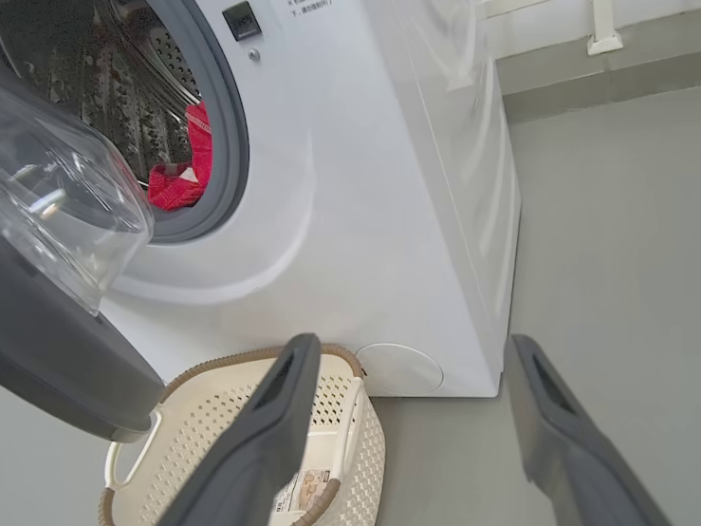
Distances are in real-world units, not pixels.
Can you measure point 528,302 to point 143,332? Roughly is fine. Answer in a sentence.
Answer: The distance is about 21 inches.
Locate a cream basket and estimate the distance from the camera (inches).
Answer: 201,417, 24 inches
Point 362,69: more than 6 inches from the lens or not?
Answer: Yes.
